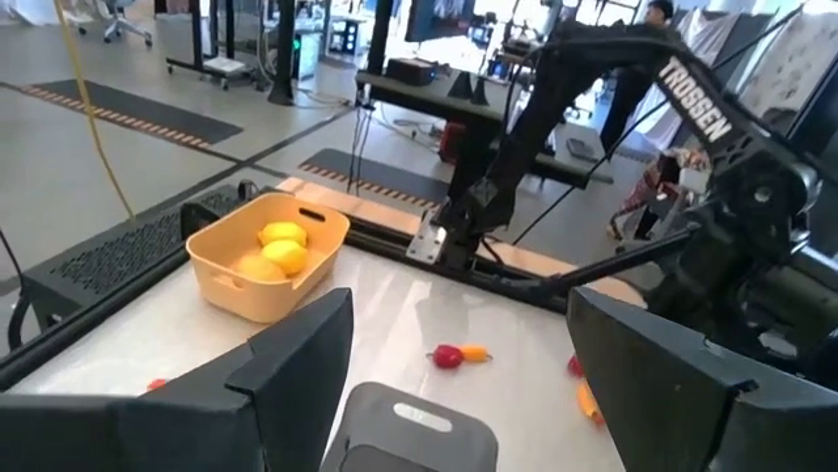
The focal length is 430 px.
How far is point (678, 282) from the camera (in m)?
0.442
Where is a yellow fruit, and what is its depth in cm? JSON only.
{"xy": [283, 230], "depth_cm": 64.0}
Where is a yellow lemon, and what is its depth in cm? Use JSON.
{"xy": [254, 262], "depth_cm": 60.0}
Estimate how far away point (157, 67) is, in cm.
439.3
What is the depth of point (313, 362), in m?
0.079
